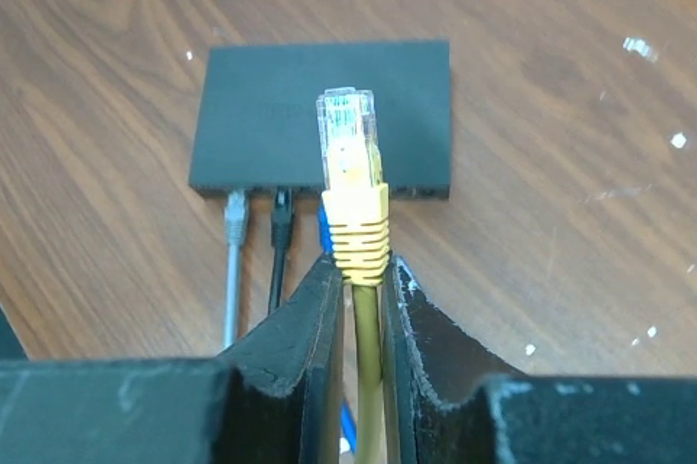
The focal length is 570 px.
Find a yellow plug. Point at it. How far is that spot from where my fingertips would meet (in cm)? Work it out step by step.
Where the fingertips would meet: pixel (362, 266), depth ≈ 14.9 cm
Yellow plug: pixel (354, 196), depth ≈ 12.5 cm
Ahead = object depth − fingertip depth = 12.5 − 14.9 = -2.4 cm
Right of the fingertips ≈ -0.2 cm
Down from the fingertips ≈ -1.8 cm
Straight-line distance = √(ahead² + right² + down²) = √((-2.4)² + (-0.2)² + (-1.8)²) = 3.0 cm
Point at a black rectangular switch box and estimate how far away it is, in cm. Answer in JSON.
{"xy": [258, 144], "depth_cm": 35.0}
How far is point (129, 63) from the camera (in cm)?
41.4
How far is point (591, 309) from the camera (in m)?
0.320
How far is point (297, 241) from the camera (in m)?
0.352
